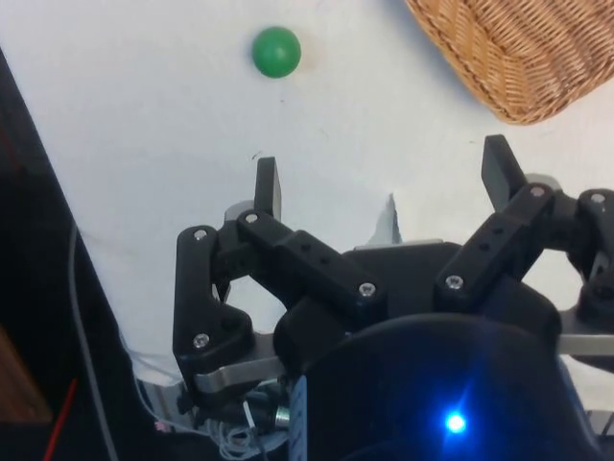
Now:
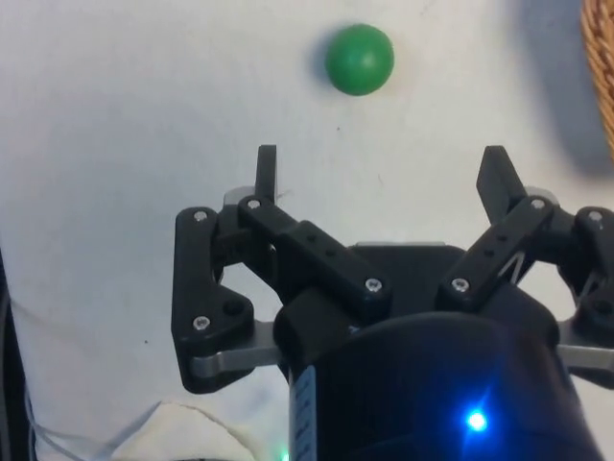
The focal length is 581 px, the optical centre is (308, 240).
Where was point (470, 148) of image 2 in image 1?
[386, 98]
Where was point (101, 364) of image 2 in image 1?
[164, 298]
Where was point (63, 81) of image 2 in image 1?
[90, 99]
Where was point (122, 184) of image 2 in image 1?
[145, 164]
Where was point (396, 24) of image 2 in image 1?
[303, 19]
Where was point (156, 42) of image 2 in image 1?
[143, 62]
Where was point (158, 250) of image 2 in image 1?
[182, 208]
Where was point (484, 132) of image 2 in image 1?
[393, 84]
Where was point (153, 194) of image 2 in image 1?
[167, 168]
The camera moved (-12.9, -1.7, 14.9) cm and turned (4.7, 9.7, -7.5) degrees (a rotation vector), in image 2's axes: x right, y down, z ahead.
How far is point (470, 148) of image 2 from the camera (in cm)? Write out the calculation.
Match in image 1: (386, 98)
Lens distortion: small
Without the rotation = (386, 98) rotated by (-4.7, -9.7, 7.5) degrees = (301, 153)
Parallax in x = 301 − 470 = -169 px
Pixels from centre = 301 − 308 = -7 px
Depth = (focal length × move right − pixels from centre × move ahead) ÷ parallax = (581 × (-12.9) − (-7) × 14.9) ÷ (-169) = (-7494.9 − (-104.3)) ÷ (-169) = -7390.6 ÷ (-169) = 43.7 cm
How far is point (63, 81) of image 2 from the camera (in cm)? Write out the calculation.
Match in image 1: (90, 99)
Lens distortion: small
Without the rotation = (90, 99) rotated by (-4.7, -9.7, 7.5) degrees = (-6, 104)
Parallax in x = -6 − 63 = -69 px
Pixels from centre = -6 − 308 = -314 px
Depth = (focal length × move right − pixels from centre × move ahead) ÷ parallax = (581 × (-12.9) − (-314) × 14.9) ÷ (-69) = (-7494.9 − (-4678.6)) ÷ (-69) = -2816.3 ÷ (-69) = 40.8 cm
